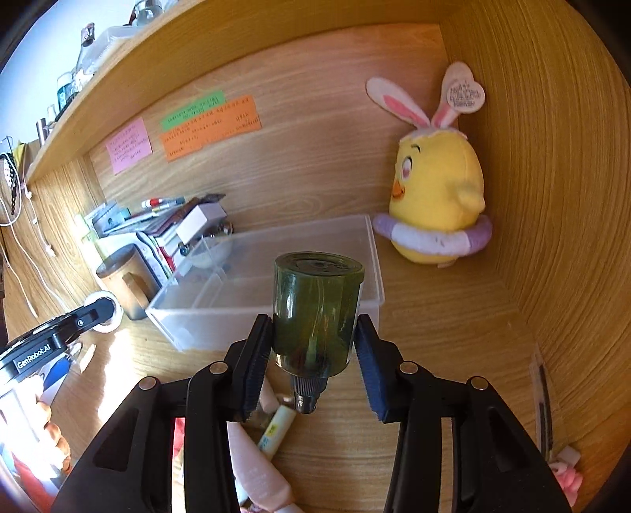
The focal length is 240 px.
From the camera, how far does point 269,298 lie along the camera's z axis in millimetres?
329

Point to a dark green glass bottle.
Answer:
(318,312)

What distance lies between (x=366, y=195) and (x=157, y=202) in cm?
41.5

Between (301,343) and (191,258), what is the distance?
0.286m

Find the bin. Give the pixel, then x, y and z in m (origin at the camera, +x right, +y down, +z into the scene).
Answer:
[253, 284], at (-0.088, 0.034, 0.366)

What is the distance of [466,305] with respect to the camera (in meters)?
0.238

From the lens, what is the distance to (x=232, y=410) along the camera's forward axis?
6.1cm

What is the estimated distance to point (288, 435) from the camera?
171 mm

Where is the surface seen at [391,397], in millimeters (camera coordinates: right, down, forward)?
(25, 42, 64)

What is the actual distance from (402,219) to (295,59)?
11.39 inches

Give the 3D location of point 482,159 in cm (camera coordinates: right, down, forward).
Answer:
(22.9, -13.8, 24.6)

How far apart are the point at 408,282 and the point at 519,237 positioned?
0.155 m

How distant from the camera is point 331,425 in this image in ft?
0.567

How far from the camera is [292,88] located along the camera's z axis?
30.7cm

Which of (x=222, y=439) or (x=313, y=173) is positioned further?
(x=313, y=173)

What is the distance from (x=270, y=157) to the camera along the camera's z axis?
0.379 metres

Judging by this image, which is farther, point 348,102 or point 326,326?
point 348,102

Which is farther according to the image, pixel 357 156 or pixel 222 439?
pixel 357 156

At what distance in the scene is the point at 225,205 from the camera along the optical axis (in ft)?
1.439
